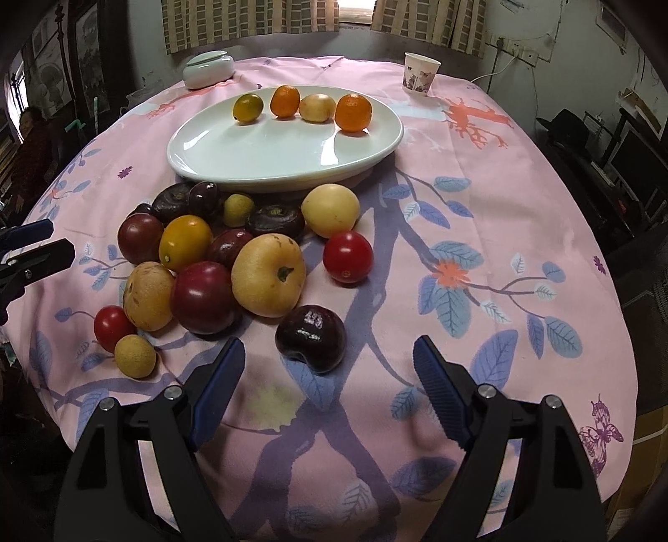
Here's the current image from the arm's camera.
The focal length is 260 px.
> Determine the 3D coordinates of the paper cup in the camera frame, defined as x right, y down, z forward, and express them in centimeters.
[16.7, -37.8, 34.0]
